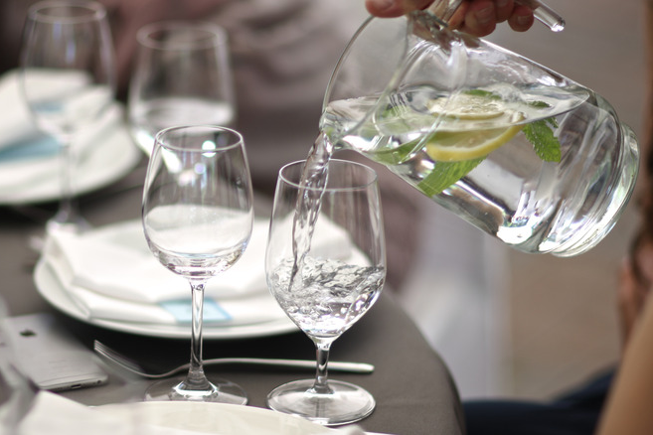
1. Estimate how far the white smartphone seen at (45, 353) lies from the silver fork seen at (259, 362) in the physical scene.
A. 155 mm
B. 76 mm
C. 37 mm
D. 18 mm
A. 155 mm
2. Is the white plate seen at (148, 329) nearer than 600 mm to the camera or not?
A. Yes
B. No
B. No
3. Could you estimate how far the silver fork seen at (259, 362) is from the camera?
A. 968 mm
B. 107 mm
C. 465 mm
D. 223 mm
A. 968 mm
4. farther from camera: the cloth napkin seen at (153, 287) than the lemon slice seen at (468, 143)?
A. Yes
B. No
A. Yes
5. dist the wine glass seen at (198, 229) to the white plate seen at (148, 329)?
A. 40 mm
B. 24 mm
C. 67 mm
D. 111 mm
D. 111 mm
6. How far apart are the cloth napkin seen at (153, 287) and the lemon slice seen at (468, 143) in real space, point to point?
A. 138 mm
B. 296 mm
C. 635 mm
D. 1363 mm
B. 296 mm
7. Need depth of the wine glass seen at (198, 229) from the camera.
A. 1721 mm
B. 489 mm
C. 917 mm
C. 917 mm
